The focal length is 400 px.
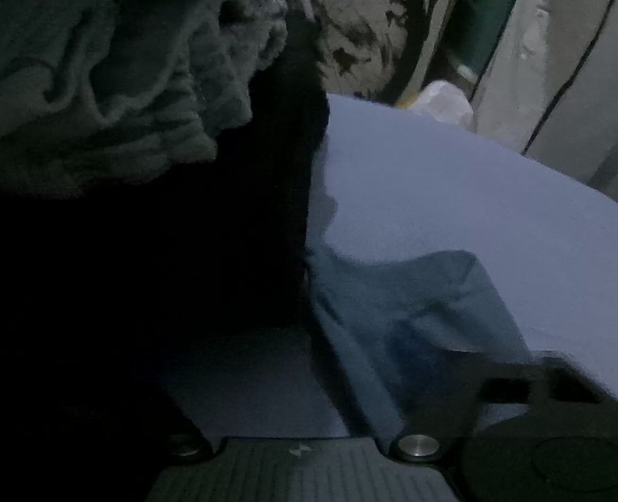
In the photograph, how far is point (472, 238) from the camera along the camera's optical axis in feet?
0.692

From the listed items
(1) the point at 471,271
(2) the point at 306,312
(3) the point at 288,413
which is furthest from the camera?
(1) the point at 471,271

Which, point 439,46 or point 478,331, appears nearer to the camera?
point 478,331

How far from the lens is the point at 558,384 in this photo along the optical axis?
79mm

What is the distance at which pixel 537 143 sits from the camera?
0.600m

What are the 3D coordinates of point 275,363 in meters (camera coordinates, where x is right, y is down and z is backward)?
(-0.012, 0.040, -0.136)

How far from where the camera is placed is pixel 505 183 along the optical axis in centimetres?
26.3

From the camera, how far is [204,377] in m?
0.126

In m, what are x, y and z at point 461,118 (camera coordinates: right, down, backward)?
(0.324, -0.276, -0.762)

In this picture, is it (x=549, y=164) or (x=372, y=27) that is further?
(x=372, y=27)

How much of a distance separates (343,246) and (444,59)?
103.7 cm

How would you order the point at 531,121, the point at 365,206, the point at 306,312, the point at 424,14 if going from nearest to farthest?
the point at 306,312 < the point at 365,206 < the point at 531,121 < the point at 424,14

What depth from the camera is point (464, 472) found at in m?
0.051

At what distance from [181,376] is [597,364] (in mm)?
208

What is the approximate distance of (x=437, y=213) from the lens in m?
0.218

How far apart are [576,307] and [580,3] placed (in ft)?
1.977

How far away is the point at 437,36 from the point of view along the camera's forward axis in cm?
92.9

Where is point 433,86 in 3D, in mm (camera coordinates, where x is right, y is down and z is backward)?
(270, -351, -773)

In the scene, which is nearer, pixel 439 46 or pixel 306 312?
pixel 306 312

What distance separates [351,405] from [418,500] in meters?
0.085

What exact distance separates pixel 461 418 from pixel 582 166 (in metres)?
0.727

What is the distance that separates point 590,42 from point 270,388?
0.675 meters

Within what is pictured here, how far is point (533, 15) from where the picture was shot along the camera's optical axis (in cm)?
60.4
